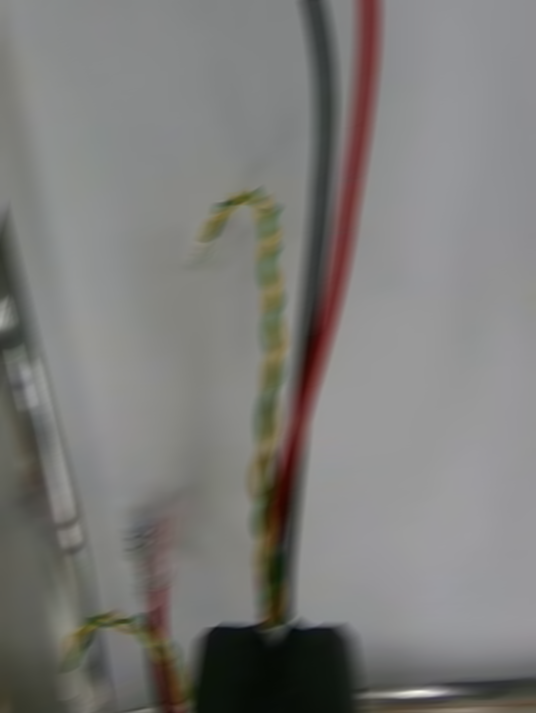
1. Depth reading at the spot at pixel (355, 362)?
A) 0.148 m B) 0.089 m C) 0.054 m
A
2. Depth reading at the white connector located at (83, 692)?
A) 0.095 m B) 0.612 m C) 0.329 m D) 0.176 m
D
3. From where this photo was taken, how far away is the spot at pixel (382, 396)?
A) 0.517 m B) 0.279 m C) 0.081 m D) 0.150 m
D
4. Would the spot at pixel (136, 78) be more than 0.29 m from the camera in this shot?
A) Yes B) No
B
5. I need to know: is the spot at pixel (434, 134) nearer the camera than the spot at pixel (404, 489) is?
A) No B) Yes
B
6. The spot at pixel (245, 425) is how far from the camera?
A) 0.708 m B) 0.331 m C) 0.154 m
C
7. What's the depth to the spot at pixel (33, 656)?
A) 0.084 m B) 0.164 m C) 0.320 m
B
